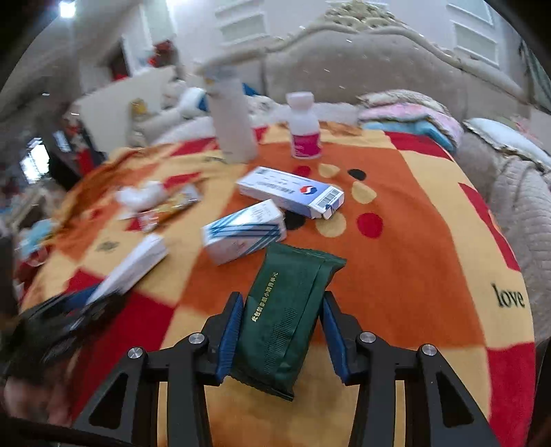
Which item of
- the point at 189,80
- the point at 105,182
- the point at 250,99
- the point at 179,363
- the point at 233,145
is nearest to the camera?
the point at 179,363

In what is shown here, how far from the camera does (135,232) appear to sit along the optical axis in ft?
0.859

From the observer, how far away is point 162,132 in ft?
4.476

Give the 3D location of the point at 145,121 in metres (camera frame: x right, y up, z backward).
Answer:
(-1.046, 0.985, -1.252)

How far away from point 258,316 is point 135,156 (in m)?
0.730

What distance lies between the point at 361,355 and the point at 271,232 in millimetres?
133

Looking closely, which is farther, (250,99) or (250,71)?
(250,71)

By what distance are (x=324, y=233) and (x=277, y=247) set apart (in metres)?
0.080

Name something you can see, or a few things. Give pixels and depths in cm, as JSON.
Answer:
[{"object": "dark green foil packet", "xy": [285, 316], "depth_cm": 10.2}]

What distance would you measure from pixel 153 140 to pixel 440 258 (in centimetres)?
181.8

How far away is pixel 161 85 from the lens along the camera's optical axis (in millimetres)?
1347

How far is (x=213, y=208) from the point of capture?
0.260 metres

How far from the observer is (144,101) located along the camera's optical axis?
120.5 centimetres

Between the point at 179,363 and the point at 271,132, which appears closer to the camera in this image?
the point at 179,363

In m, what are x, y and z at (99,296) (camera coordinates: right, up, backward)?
(-0.169, -0.050, -0.146)

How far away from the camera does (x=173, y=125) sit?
56.31 inches

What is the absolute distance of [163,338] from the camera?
14.5cm

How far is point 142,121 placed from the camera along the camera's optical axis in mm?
1238
